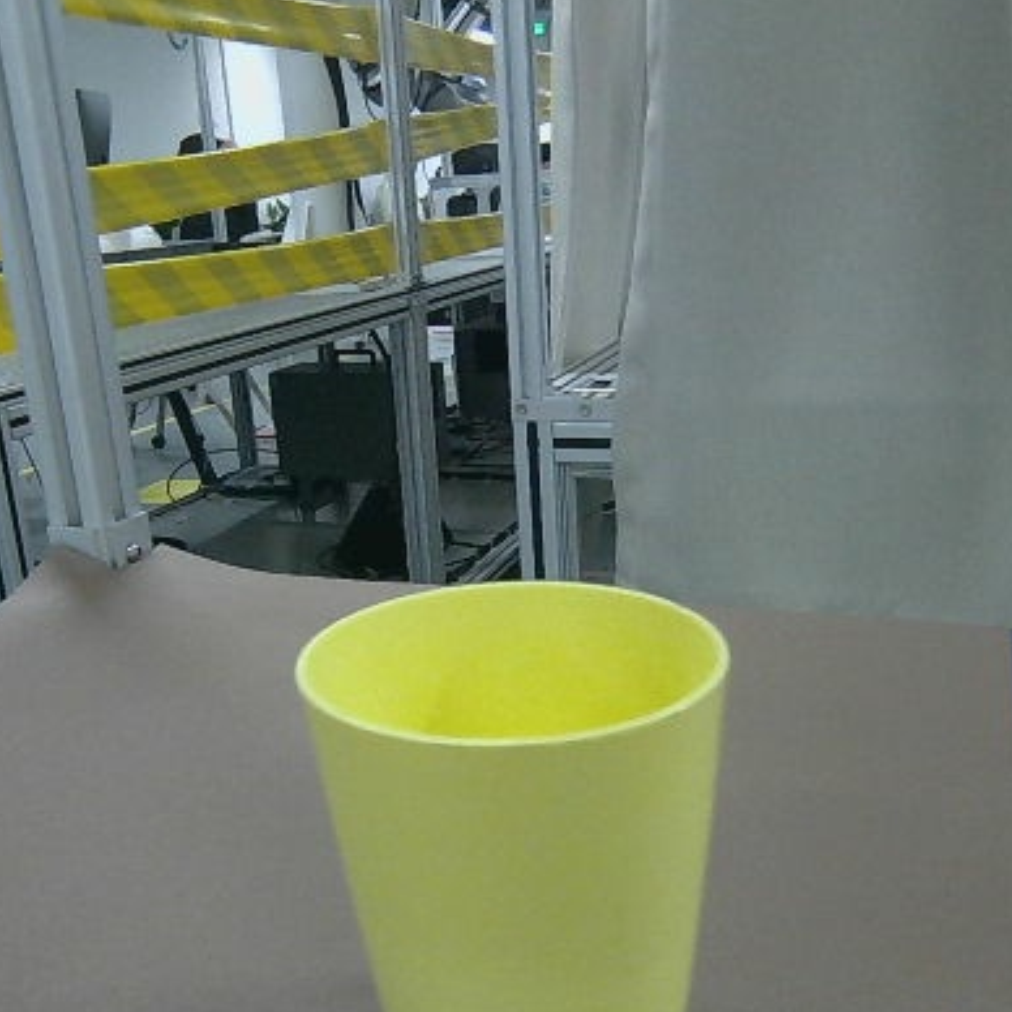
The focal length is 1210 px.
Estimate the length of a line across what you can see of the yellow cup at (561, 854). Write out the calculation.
Actual size ≈ 6.3 cm
Edges: (342, 854), (705, 854)
Size in pixels = 705 - 342 = 363 px
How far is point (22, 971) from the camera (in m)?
0.282
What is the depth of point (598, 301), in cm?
124.9
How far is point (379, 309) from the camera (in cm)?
211.1
